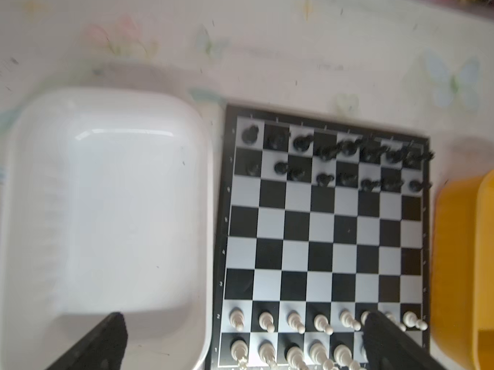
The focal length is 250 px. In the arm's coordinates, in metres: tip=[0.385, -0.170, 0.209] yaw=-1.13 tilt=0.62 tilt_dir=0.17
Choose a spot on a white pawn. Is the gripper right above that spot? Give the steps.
White pawn: at (317, 351)
Where the gripper would land: (213, 260)
Offset right in the picture ≈ 0.114 m
Offset up in the picture ≈ -0.095 m
Picture right, in the arm's axes = (cos(yaw), sin(yaw)) = (cos(-1.13), sin(-1.13)) = (0.427, -0.904)
Picture up, in the arm's axes = (-sin(yaw), cos(yaw)) = (0.904, 0.427)
Move = offset right × picture right + offset up × picture up = 0.114 × (0.427, -0.904) + (-0.095) × (0.904, 0.427) = (-0.037, -0.144) m
Goal = tip + move = (0.385, -0.170) + (-0.037, -0.144) = (0.348, -0.314) m
Length of the move = √((-0.037)² + (-0.144)²) = 0.149 m
Lined up (within 0.02 m)? 0.149 ≥ 0.02, so no
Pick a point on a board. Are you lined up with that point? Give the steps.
Board: at (317, 249)
Where the gripper would land: (213, 260)
Offset right in the picture ≈ 0.122 m
Offset up in the picture ≈ 0.008 m
Picture right, in the arm's axes = (cos(yaw), sin(yaw)) = (cos(-1.13), sin(-1.13)) = (0.427, -0.904)
Picture up, in the arm's axes = (-sin(yaw), cos(yaw)) = (0.904, 0.427)
Move = offset right × picture right + offset up × picture up = 0.122 × (0.427, -0.904) + 0.008 × (0.904, 0.427) = (0.059, -0.107) m
Goal = tip + move = (0.385, -0.170) + (0.059, -0.107) = (0.444, -0.277) m
Length of the move = √(0.059² + (-0.107)²) = 0.122 m
Lined up (within 0.02 m)? 0.122 ≥ 0.02, so no
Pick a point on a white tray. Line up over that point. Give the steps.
White tray: at (107, 225)
Where the gripper would land: (213, 260)
Offset right in the picture ≈ -0.111 m
Offset up in the picture ≈ 0.036 m
Picture right, in the arm's axes = (cos(yaw), sin(yaw)) = (cos(-1.13), sin(-1.13)) = (0.427, -0.904)
Picture up, in the arm's axes = (-sin(yaw), cos(yaw)) = (0.904, 0.427)
Move = offset right × picture right + offset up × picture up = -0.111 × (0.427, -0.904) + 0.036 × (0.904, 0.427) = (-0.015, 0.116) m
Goal = tip + move = (0.385, -0.170) + (-0.015, 0.116) = (0.370, -0.054) m
Length of the move = √((-0.015)² + 0.116²) = 0.117 m
Lined up before moving (within 0.02 m)? 0.117 ≥ 0.02, so no
